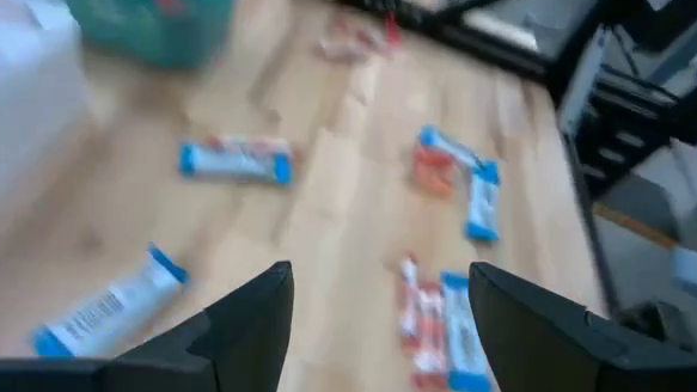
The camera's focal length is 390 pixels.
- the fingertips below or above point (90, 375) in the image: Above.
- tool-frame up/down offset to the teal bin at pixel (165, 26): Up by 9.2 centimetres.
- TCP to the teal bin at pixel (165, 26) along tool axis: 28.0 centimetres.
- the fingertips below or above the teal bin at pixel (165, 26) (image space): Below.
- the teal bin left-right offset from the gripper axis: Left by 17.3 centimetres.
